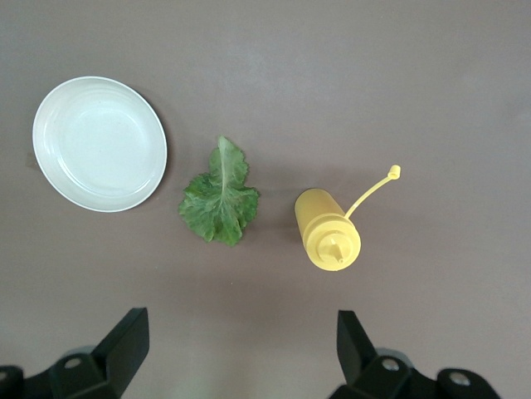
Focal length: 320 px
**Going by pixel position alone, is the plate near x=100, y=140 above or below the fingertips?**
above

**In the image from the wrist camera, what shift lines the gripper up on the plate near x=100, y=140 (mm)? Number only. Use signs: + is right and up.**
[-241, 113]

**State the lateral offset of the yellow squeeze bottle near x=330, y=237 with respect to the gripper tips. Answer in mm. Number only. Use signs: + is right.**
81

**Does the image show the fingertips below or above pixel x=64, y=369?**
above

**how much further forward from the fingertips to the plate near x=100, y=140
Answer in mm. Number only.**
343

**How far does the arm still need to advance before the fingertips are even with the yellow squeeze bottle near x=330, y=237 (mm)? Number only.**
185

